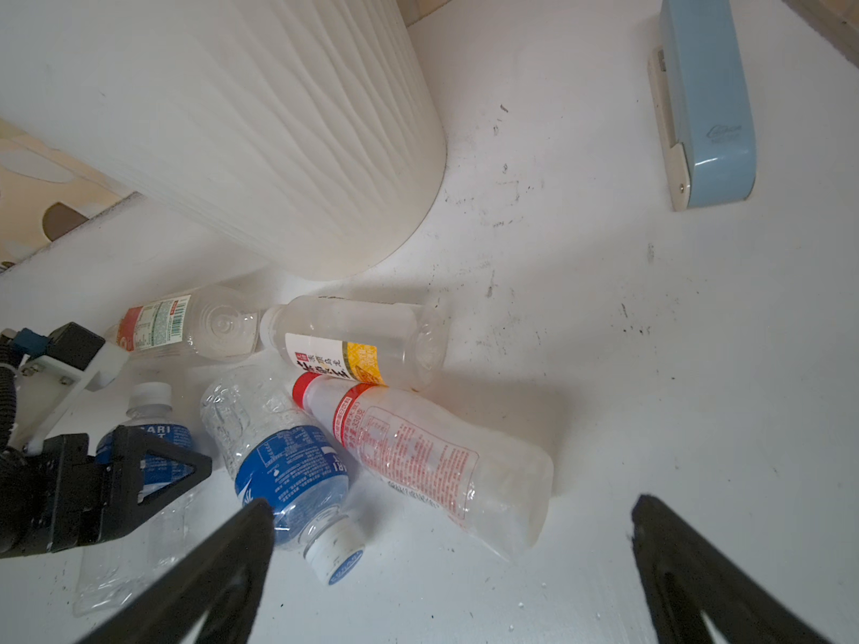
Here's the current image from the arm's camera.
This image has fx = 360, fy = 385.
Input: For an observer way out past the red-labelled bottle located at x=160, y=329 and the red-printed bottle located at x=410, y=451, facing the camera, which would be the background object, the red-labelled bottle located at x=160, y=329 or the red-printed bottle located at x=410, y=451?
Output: the red-printed bottle
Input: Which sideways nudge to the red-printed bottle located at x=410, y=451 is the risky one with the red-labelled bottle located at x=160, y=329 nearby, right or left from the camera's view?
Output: left
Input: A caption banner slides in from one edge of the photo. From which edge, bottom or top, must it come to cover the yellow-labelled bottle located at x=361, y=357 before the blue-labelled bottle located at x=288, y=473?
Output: top
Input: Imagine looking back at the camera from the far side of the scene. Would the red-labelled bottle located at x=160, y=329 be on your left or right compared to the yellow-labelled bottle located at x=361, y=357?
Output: right
